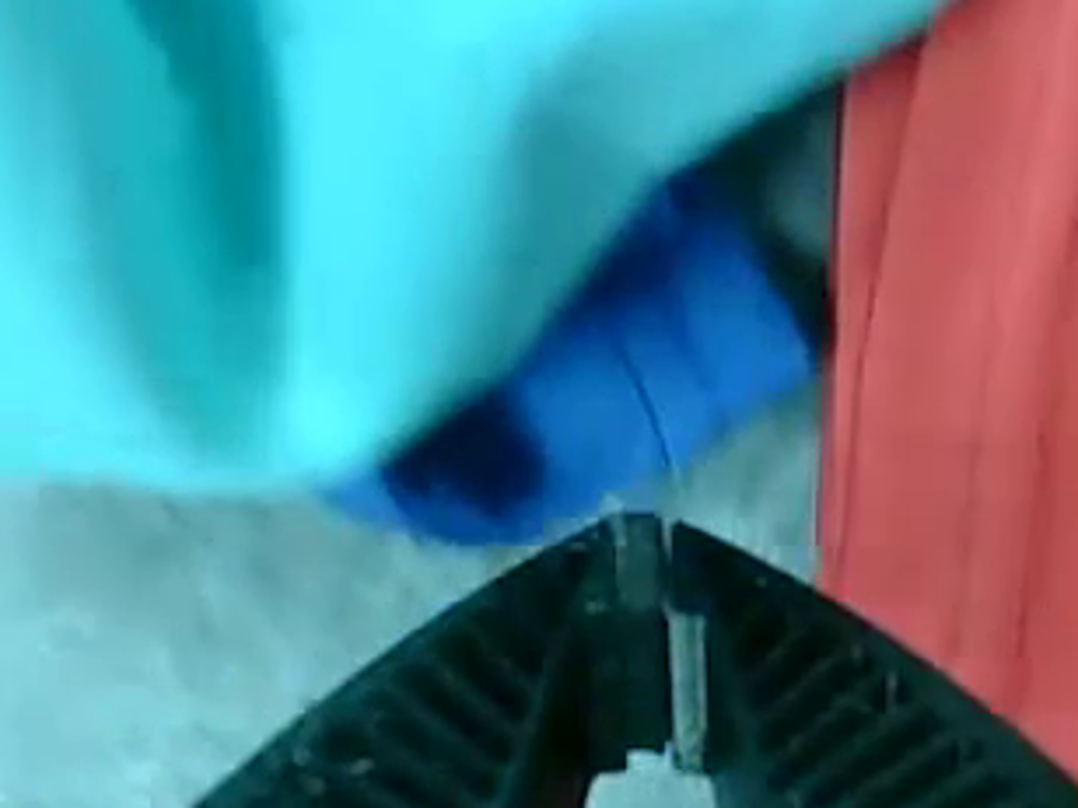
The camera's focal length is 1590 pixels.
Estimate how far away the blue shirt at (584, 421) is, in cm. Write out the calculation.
Actual size ~ 3.9 cm
Edge pixels: (456, 541), (769, 251)
Size in pixels = sqrt((769 - 456)**2 + (541 - 251)**2) = 427 px
Distance = focal length * actual size / size in pixels = 1590 * 3.9 / 427 = 14.5 cm
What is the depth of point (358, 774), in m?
0.096
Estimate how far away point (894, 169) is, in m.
0.156
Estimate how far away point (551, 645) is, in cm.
11.1
